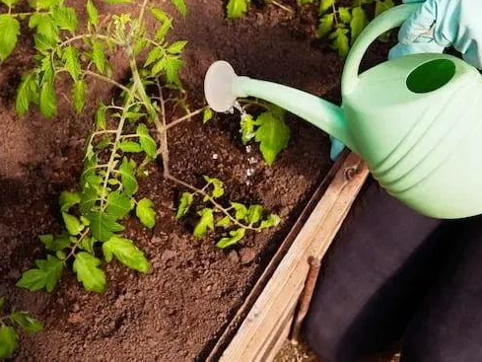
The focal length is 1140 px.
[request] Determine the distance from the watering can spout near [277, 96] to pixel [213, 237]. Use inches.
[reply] 14.0 in
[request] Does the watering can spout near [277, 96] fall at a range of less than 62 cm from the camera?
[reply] nope
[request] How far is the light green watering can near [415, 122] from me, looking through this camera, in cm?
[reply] 112.7 cm
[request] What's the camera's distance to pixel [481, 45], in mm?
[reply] 1141 mm
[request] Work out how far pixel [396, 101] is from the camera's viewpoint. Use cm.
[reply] 114.1 cm
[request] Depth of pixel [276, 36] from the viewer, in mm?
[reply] 1698 mm
